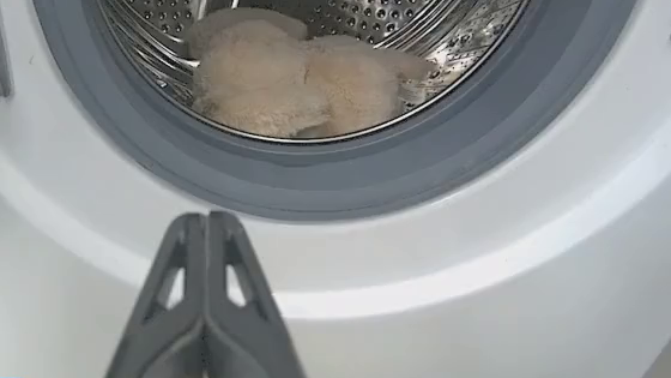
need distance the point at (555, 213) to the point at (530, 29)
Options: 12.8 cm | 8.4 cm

12.8 cm

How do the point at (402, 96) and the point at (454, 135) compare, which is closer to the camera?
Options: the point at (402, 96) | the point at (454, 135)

the point at (454, 135)

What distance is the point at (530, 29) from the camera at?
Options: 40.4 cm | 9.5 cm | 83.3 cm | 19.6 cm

40.4 cm

